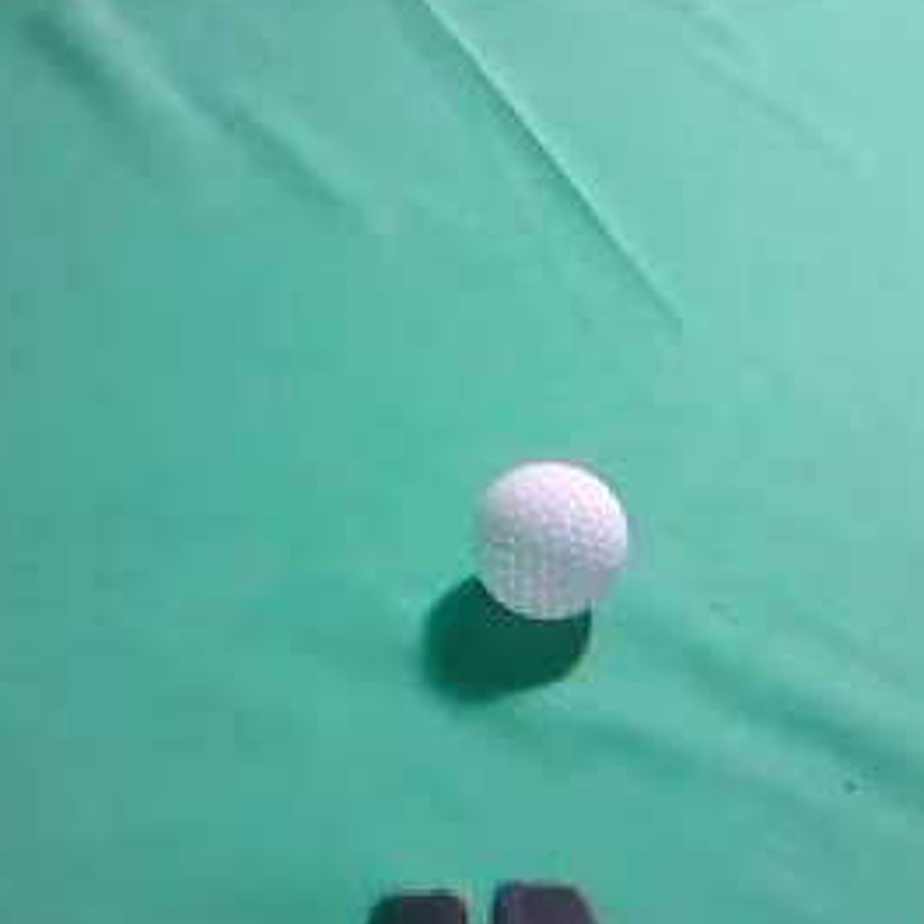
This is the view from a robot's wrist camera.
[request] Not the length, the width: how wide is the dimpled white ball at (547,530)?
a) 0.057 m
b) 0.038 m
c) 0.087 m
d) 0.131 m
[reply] b
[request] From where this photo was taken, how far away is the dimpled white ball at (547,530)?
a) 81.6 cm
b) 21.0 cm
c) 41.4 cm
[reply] c
